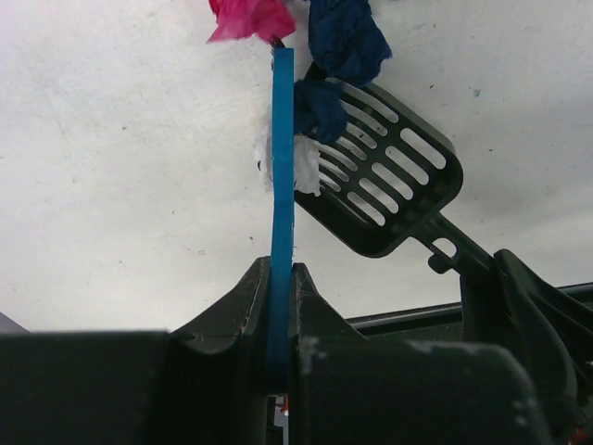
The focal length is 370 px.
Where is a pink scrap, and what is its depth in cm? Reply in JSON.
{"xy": [242, 19], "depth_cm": 18.7}
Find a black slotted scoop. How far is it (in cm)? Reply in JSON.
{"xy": [392, 171], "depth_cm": 24.5}
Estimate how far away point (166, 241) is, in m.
0.335
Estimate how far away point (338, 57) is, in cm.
19.5
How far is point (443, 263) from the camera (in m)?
0.229
